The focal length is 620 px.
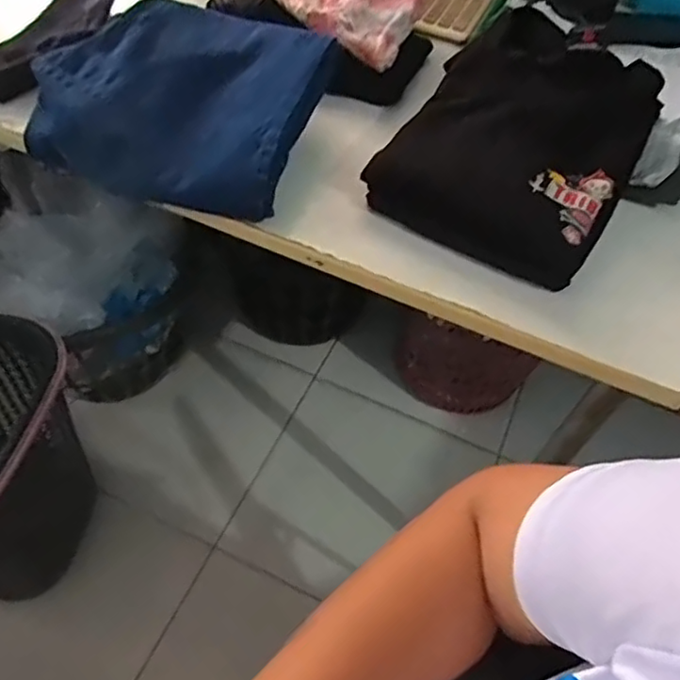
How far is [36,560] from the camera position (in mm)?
878

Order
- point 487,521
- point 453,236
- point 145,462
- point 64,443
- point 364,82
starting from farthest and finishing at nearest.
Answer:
point 145,462 > point 64,443 > point 364,82 > point 453,236 > point 487,521

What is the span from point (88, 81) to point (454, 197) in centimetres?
33.7

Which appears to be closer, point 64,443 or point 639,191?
point 639,191

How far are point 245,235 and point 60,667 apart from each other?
730 millimetres

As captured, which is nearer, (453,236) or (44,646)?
(453,236)

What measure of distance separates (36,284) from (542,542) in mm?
869

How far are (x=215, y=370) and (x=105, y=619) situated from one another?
1.638ft

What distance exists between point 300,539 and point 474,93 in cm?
76.3

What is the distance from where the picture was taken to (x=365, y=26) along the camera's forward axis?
64.5 centimetres

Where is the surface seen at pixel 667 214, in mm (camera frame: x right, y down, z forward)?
(298, -114, 579)

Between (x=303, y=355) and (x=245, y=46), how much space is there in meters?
0.747

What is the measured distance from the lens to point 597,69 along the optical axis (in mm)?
592

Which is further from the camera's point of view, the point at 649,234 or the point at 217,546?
the point at 217,546

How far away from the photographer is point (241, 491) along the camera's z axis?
1.100 m

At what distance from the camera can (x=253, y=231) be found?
0.543 meters

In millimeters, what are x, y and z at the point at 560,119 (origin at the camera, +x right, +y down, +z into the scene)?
(211, -211, 606)

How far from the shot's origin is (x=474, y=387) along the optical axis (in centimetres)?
113.6

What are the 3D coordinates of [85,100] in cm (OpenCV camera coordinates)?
(-21.9, -20.6, 53.2)

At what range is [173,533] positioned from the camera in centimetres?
101.5

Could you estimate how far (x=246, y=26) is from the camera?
60.9 centimetres

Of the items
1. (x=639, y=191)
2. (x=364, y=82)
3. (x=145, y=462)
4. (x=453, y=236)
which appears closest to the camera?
(x=453, y=236)

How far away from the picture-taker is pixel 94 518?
3.230 ft
